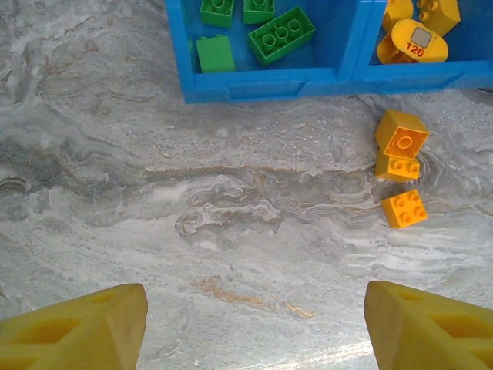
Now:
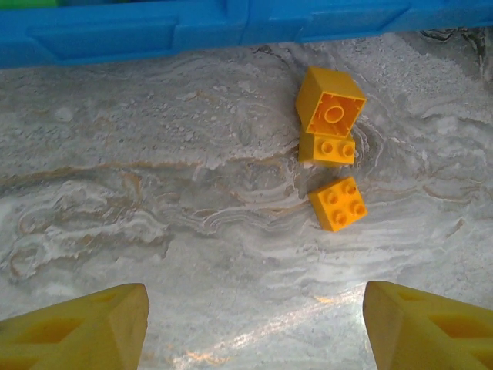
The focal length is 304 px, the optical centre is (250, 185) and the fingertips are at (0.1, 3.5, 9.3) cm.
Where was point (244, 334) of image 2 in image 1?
[327, 297]
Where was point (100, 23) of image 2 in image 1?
[264, 80]
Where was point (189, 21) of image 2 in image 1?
[313, 81]
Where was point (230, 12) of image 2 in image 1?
[340, 76]
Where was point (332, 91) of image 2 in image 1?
[404, 126]
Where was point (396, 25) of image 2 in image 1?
[454, 84]
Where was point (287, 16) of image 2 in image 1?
[376, 78]
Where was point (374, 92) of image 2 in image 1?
[436, 130]
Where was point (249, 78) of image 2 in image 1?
[342, 115]
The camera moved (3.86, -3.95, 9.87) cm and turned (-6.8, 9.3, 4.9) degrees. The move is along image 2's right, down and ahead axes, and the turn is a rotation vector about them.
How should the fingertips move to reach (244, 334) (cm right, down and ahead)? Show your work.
In image 1: (327, 297)
Lens distortion: small
Corrected for the turn = (327, 297) rotated by (6.8, -9.3, -4.9) degrees = (282, 251)
Disparity in y = 251 - 334 = -83 px
Pixels from centre = 251 - 185 = 66 px
Depth = (focal length * move down - pixels from centre * move ahead) / disparity = (304 * (-3.95) - 66 * 9.87) / (-83) = (-1200.8 - 651.42) / (-83) = -1852.22 / (-83) = 22.3 cm
Right of the camera = (x - centre x) * depth / focal length = (244 - 250) * 22.3 / 304 = -0.4 cm
Down from the camera = (y - centre y) * depth / focal length = (334 - 185) * 22.3 / 304 = 10.9 cm
Offset = (right, down, depth) - fingertips = (-0.4, 10.9, 22.3) - (0.1, 3.5, 9.3) = (-0.5, 7.4, 13.0) cm
Between the fingers? no
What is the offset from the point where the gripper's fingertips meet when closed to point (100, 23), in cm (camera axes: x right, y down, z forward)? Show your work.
In image 1: (264, 80)
Lens distortion: small
Corrected for the turn = (264, 80) rotated by (6.8, -9.3, -4.9) degrees = (203, 38)
Disparity in x = 203 - 100 = 103 px
Pixels from centre = 203 - 250 = -47 px
Depth = (focal length * move right - pixels from centre * move ahead) / disparity = (304 * 3.86 - (-47) * 9.87) / 103 = (1173.44 - (-463.89)) / 103 = 1637.33 / 103 = 15.9 cm
Right of the camera ≈ -8.0 cm
Down from the camera ≈ -8.7 cm
Offset = (right, down, depth) - fingertips = (-8.0, -8.7, 15.9) - (0.1, 3.5, 9.3) = (-8.1, -12.2, 6.6) cm
Between the fingers? no
